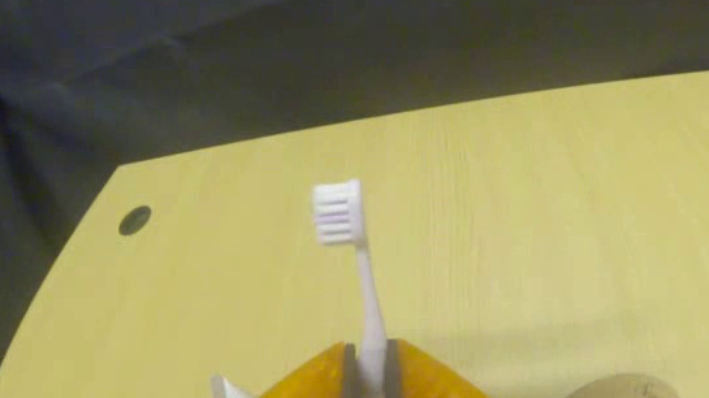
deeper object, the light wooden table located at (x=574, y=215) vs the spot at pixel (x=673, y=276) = the light wooden table located at (x=574, y=215)
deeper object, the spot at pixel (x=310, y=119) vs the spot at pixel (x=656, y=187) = the spot at pixel (x=310, y=119)
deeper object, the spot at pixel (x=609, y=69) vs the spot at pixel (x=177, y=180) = the spot at pixel (x=177, y=180)
